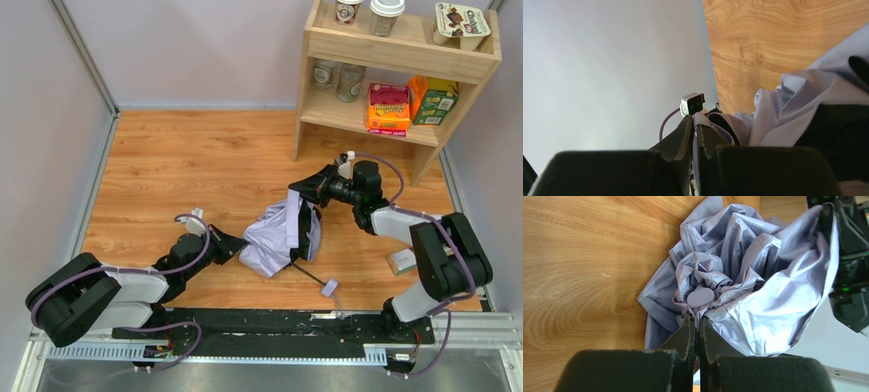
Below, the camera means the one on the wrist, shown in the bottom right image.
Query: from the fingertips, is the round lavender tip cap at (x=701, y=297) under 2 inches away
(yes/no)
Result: yes
